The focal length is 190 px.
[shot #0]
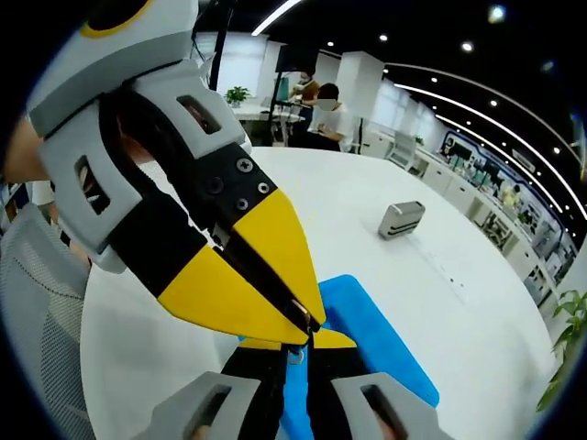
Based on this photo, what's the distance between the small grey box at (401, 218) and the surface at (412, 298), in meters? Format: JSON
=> {"answer_m": 0.14}
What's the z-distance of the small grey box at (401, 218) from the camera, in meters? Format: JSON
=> {"answer_m": 0.31}
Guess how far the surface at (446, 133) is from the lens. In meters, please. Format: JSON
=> {"answer_m": 4.09}
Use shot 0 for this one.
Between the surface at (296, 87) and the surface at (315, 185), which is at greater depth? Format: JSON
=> {"answer": "surface at (296, 87)"}
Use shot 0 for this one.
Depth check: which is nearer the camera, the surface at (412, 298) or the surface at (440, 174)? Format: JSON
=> {"answer": "surface at (412, 298)"}
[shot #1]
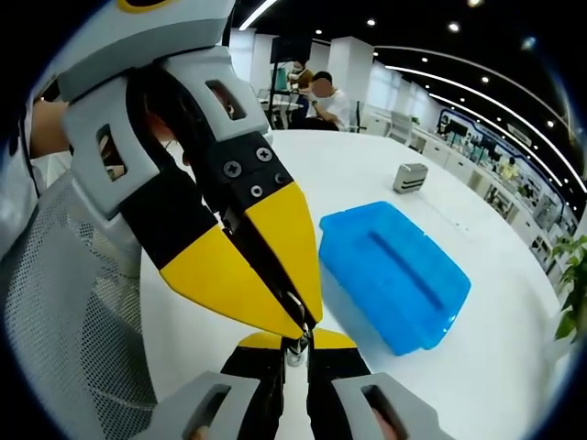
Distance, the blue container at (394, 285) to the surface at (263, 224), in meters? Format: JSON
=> {"answer_m": 0.21}
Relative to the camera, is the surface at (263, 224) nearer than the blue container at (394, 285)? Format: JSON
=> {"answer": true}
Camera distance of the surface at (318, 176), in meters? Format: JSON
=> {"answer_m": 0.40}
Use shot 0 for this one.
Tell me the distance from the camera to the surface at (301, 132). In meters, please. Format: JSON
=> {"answer_m": 2.03}
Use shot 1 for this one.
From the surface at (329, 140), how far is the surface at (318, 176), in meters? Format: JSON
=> {"answer_m": 0.34}
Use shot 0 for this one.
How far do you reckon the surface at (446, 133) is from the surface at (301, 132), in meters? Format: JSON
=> {"answer_m": 5.44}
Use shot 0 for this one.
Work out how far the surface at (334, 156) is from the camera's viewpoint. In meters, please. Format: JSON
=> {"answer_m": 0.72}
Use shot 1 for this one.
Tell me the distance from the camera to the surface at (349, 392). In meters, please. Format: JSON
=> {"answer_m": 0.05}
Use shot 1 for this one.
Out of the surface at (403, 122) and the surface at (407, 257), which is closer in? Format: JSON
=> {"answer": "surface at (407, 257)"}
